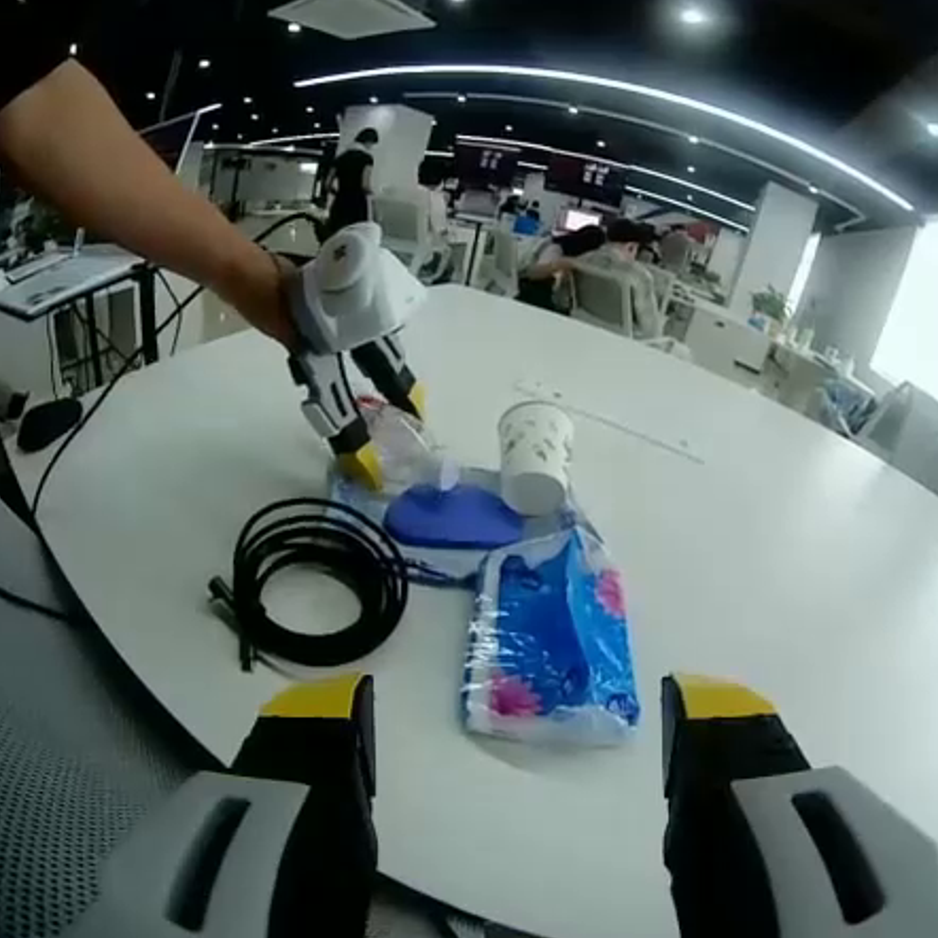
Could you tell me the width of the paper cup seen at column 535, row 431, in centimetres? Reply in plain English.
In reality, the paper cup seen at column 535, row 431 is 5.6cm wide.
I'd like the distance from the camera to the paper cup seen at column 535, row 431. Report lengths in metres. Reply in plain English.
Seen from the camera, the paper cup seen at column 535, row 431 lies at a depth of 0.372m.
